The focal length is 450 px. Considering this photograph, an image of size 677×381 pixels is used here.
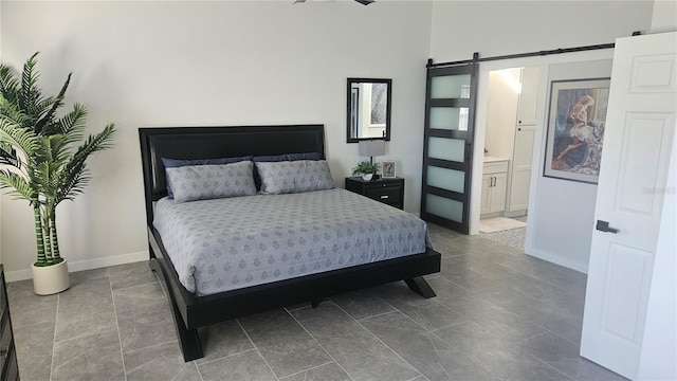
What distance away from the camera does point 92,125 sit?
4.30 meters

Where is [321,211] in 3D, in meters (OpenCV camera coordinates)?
(-0.15, 0.18, 3.89)

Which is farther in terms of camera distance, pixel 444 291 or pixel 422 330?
pixel 444 291

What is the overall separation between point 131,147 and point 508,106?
4975mm

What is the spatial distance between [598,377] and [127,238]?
4275 mm

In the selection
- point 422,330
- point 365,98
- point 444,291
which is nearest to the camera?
point 422,330

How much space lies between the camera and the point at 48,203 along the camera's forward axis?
12.3 ft

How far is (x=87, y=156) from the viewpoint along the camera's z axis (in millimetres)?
3912

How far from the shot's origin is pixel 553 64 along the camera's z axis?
4.52 meters

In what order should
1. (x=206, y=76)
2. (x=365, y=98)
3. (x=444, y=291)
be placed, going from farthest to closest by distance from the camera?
(x=365, y=98) → (x=206, y=76) → (x=444, y=291)

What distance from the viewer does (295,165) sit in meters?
4.88

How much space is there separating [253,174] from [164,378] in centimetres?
247

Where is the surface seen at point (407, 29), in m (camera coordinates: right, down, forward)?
(0.91, -2.11, 5.86)

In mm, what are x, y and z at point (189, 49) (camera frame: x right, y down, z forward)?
(-1534, -1457, 4617)

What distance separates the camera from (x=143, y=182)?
4.59 metres

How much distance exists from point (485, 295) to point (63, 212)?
13.2 feet

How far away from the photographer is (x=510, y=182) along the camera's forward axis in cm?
654

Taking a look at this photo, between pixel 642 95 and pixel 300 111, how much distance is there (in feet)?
11.8

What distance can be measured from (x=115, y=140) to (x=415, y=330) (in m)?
3.35

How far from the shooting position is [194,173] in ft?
14.2

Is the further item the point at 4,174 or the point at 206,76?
the point at 206,76

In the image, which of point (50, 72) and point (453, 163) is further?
point (453, 163)

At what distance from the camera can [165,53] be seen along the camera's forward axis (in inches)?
178
